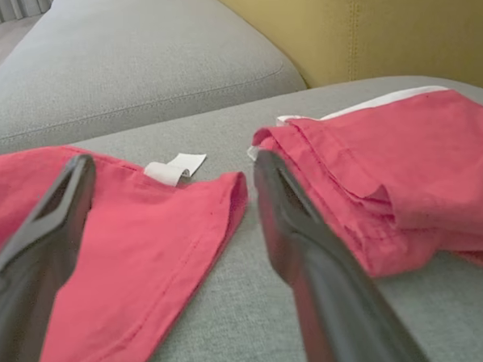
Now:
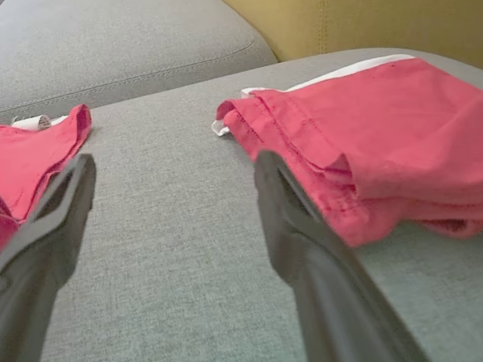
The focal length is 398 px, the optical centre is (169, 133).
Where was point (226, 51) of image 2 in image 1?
[256, 75]
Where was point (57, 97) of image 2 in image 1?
[92, 117]
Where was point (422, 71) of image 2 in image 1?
[456, 103]
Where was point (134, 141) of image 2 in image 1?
[171, 163]
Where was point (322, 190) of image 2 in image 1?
[360, 218]
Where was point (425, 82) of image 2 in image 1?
[459, 114]
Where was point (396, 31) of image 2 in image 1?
[427, 58]
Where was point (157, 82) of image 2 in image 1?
[187, 104]
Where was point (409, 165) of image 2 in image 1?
[447, 198]
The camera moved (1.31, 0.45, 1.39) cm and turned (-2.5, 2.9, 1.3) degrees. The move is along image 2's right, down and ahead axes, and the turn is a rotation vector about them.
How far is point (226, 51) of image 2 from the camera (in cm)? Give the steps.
Match in image 1: (256, 75)
Lens distortion: small
Corrected for the turn = (256, 75) rotated by (2.5, -2.9, -1.3) degrees = (234, 56)
Shift in x = 234 - 226 = 8 px, too small to triangulate
Estimated depth ≈ 55.2 cm
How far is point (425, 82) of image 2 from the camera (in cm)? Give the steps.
Match in image 1: (459, 114)
Lens distortion: small
Corrected for the turn = (459, 114) rotated by (2.5, -2.9, -1.3) degrees = (429, 91)
Shift in y = 91 - 82 = 9 px, too small to triangulate
Estimated depth ≈ 26.9 cm
